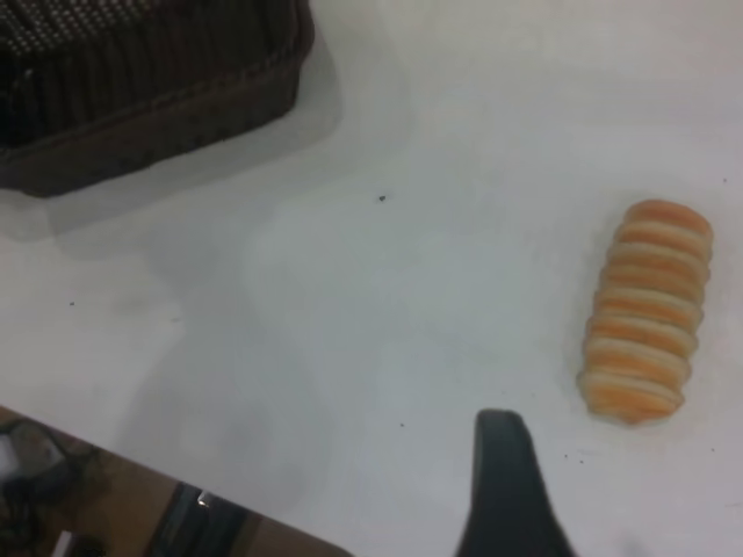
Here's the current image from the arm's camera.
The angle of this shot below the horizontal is 66 degrees.
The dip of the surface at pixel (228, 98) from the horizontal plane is 72 degrees.
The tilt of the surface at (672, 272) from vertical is 81 degrees.
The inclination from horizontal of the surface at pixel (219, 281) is 0 degrees.
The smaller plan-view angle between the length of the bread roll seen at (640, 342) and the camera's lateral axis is 70 degrees.
